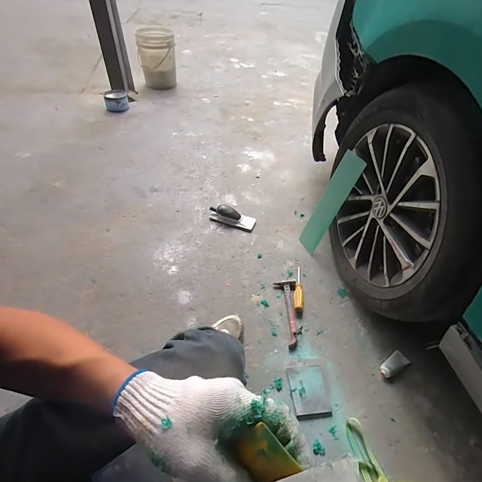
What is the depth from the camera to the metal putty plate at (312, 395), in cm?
76.6
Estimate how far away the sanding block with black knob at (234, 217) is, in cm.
121.1
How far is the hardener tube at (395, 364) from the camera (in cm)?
82.5
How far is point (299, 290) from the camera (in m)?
0.981
